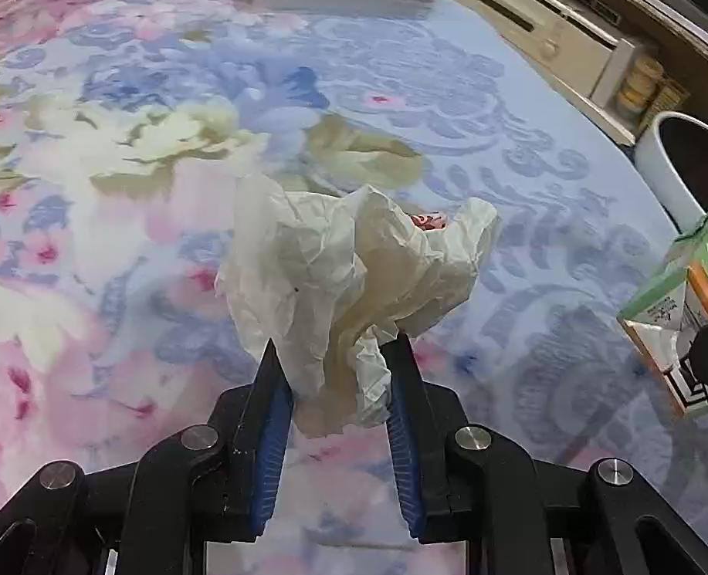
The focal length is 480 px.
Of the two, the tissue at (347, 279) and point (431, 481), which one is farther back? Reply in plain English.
Between the tissue at (347, 279) and point (431, 481), the greater distance from the camera belongs to the tissue at (347, 279).
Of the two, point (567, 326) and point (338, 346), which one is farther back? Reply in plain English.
Between point (567, 326) and point (338, 346), the greater distance from the camera belongs to point (567, 326).
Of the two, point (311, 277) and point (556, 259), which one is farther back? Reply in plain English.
Between point (311, 277) and point (556, 259), the greater distance from the camera belongs to point (556, 259).
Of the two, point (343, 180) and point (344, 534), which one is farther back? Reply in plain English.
Between point (343, 180) and point (344, 534), the greater distance from the camera belongs to point (343, 180).
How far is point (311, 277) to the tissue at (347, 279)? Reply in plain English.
Measured in 3D, the distance from point (311, 277) to the tissue at (347, 279) is 0.7 cm.
